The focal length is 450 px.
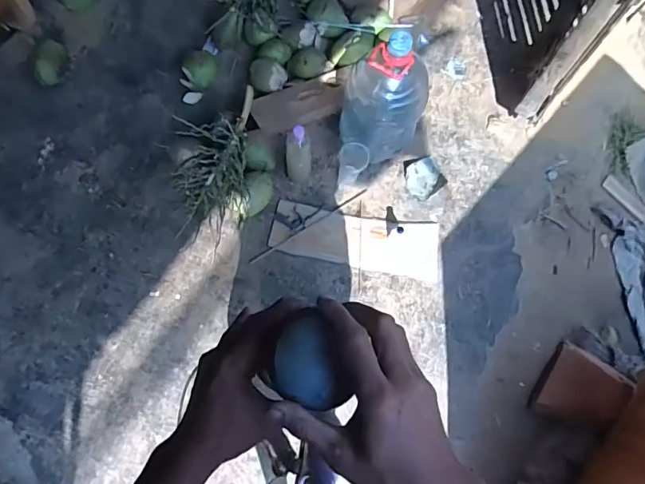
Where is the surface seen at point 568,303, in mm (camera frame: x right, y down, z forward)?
(782, 197, 1489)

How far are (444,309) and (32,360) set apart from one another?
1221 mm

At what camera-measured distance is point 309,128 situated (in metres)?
1.459

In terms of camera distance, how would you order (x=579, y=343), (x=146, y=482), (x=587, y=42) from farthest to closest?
(x=579, y=343)
(x=587, y=42)
(x=146, y=482)

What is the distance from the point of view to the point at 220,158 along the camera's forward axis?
1309mm

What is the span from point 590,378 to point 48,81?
74.85 inches

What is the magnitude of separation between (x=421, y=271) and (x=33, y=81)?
4.755 ft

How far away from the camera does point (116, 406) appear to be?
1.274 metres

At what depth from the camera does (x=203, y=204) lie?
1.311 m

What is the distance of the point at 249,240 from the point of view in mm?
1398

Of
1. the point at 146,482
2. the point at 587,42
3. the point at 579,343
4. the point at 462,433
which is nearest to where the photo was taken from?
the point at 146,482

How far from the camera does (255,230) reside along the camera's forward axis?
4.592 ft

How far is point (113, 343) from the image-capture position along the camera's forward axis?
1.305 meters

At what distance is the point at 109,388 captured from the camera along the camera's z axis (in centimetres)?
127.8

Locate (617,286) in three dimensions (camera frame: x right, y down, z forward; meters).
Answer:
(0.959, 0.144, 1.531)

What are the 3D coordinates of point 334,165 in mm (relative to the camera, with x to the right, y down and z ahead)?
(36, -246, 1472)

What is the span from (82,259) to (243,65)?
817 mm

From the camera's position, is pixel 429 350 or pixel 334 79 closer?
pixel 429 350

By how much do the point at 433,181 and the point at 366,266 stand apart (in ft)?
1.178

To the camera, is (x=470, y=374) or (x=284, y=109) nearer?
(x=470, y=374)

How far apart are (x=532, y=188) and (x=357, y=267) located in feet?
2.061

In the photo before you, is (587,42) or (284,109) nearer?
(587,42)

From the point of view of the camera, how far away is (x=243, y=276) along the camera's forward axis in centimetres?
139.8
